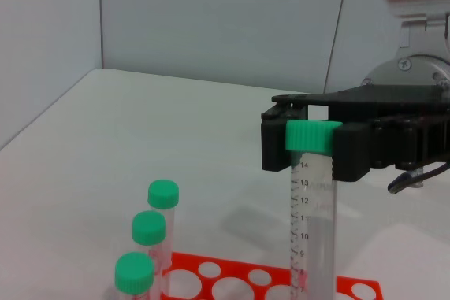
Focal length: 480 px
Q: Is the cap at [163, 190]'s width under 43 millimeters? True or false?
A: True
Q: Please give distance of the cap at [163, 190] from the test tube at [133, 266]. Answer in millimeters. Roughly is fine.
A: Between the cap at [163, 190] and the test tube at [133, 266], the distance is 72 millimeters.
